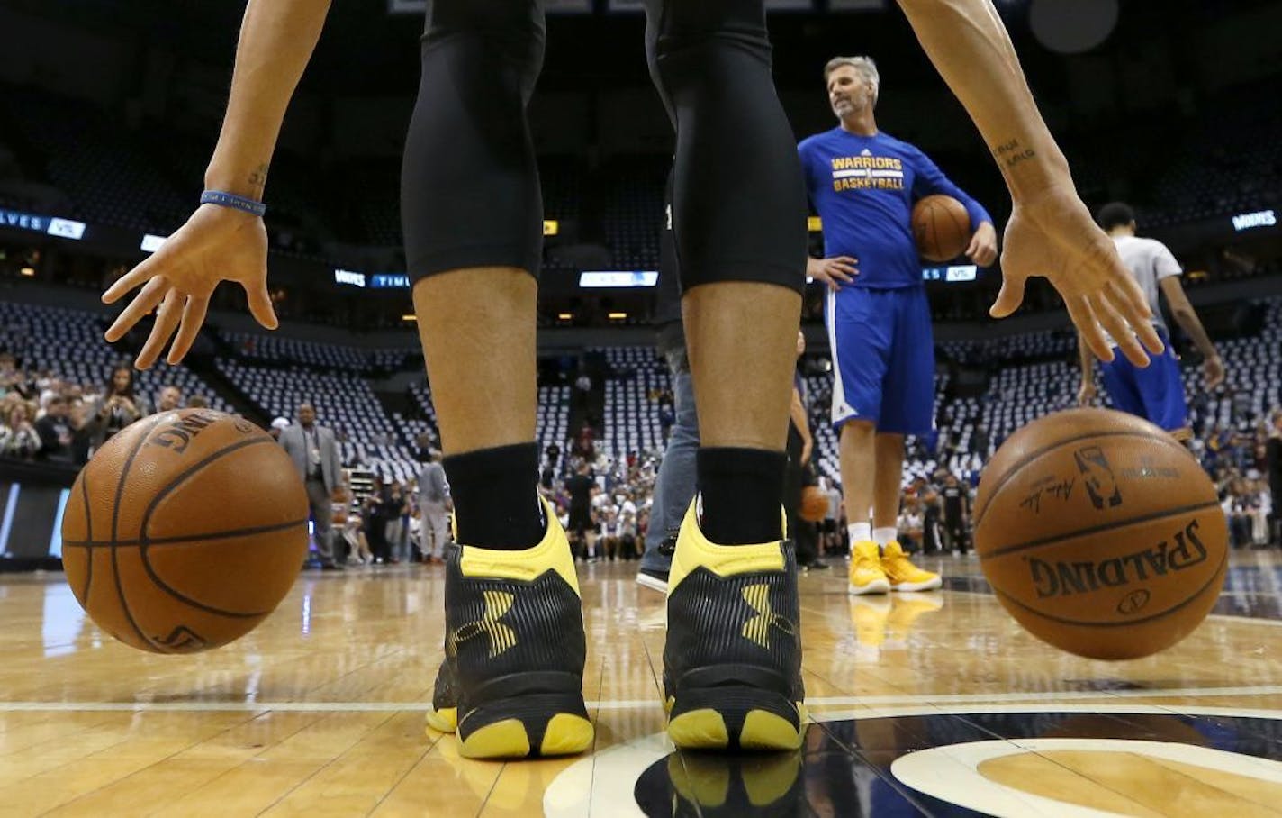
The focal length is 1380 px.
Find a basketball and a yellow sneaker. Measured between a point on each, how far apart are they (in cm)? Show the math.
Basketball: pixel (1100, 535), depth ≈ 119.0 cm
Yellow sneaker: pixel (732, 647), depth ≈ 103.5 cm
Difference in the image plane ≈ 33.4 cm
Depth difference = 119.0 - 103.5 = 15.5 cm
Total distance = √(difference in the image plane² + depth difference²) = √(33.4² + 15.5²) = 36.8 cm
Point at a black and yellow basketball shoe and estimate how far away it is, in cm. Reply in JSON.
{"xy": [514, 650], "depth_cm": 103.5}
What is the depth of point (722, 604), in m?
1.047
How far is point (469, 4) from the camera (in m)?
1.105
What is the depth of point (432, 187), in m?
1.087
